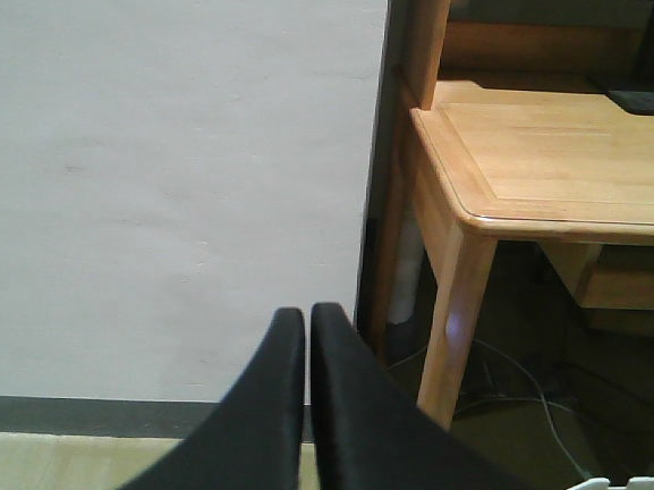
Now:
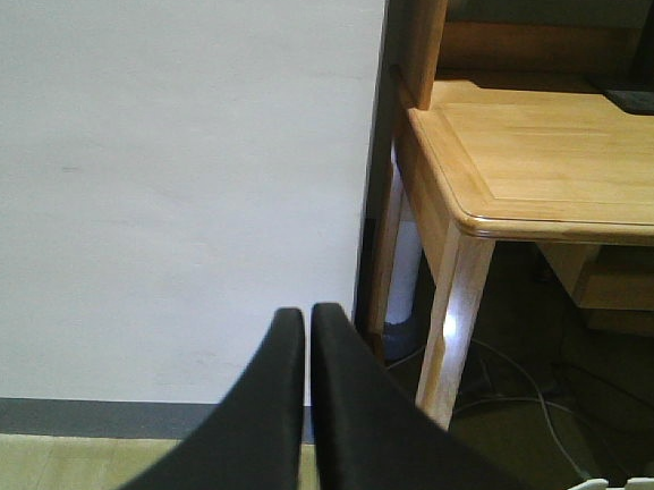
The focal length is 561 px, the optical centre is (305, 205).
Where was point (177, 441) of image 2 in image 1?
[179, 440]
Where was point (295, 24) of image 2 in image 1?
[298, 24]
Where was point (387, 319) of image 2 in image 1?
[389, 319]
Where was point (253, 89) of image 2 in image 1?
[256, 88]
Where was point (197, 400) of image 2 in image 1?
[200, 399]
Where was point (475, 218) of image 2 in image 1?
[477, 217]
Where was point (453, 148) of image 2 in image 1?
[456, 147]
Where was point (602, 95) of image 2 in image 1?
[604, 96]
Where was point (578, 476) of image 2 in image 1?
[579, 476]
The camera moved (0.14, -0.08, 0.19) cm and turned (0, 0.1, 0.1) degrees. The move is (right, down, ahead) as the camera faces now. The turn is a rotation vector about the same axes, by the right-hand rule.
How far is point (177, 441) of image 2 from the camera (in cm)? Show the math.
In image 1: (179, 440)
Lens distortion: small
Without the rotation = (179, 440) rotated by (0, -0.1, -0.1) degrees = (178, 440)
Disparity in x = 178 - 177 = 1 px, too small to triangulate
Depth by eye ≈ 113.3 cm
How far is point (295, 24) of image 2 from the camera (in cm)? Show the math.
In image 1: (298, 24)
Lens distortion: small
Without the rotation = (298, 24) rotated by (0, -0.1, -0.1) degrees = (297, 24)
Disparity in x = 297 - 295 = 2 px, too small to triangulate
Depth by eye ≈ 74.6 cm
